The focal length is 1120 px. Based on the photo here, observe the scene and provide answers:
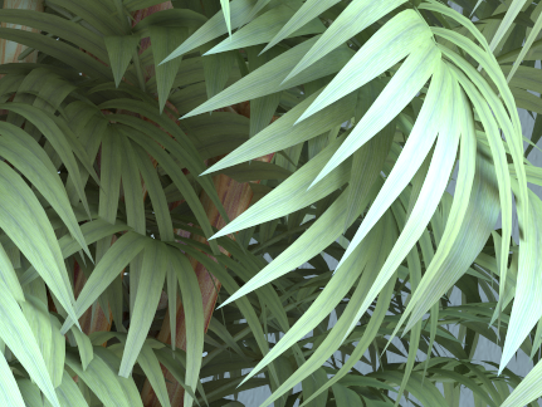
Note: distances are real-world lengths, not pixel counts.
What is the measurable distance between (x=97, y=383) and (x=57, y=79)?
0.63 ft

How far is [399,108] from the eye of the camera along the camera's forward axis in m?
0.36

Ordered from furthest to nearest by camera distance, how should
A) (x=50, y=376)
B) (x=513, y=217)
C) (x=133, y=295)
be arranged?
(x=513, y=217) > (x=133, y=295) > (x=50, y=376)

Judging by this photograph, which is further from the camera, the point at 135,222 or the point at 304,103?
the point at 135,222

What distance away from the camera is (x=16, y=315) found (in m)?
0.37

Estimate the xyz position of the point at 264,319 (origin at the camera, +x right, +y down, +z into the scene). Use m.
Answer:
(0.00, 0.06, 0.53)

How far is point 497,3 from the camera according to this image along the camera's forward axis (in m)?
0.65

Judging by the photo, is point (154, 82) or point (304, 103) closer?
point (304, 103)

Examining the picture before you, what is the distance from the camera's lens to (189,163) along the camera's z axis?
0.52m

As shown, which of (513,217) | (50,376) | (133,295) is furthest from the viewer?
(513,217)

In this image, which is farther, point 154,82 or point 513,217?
point 513,217

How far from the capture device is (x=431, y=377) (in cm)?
69

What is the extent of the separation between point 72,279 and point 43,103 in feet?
0.28

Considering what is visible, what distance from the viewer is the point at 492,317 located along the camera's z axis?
581 mm

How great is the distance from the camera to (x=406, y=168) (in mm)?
354

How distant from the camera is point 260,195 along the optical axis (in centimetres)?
62

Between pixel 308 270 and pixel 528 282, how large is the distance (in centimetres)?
33

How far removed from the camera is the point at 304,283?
0.66m

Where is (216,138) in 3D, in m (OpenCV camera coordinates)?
(-0.03, -0.03, 0.60)

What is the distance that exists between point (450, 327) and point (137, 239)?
3.94 feet

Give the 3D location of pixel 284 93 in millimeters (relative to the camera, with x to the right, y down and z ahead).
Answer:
(6, -51, 520)

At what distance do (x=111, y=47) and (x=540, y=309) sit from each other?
0.22m
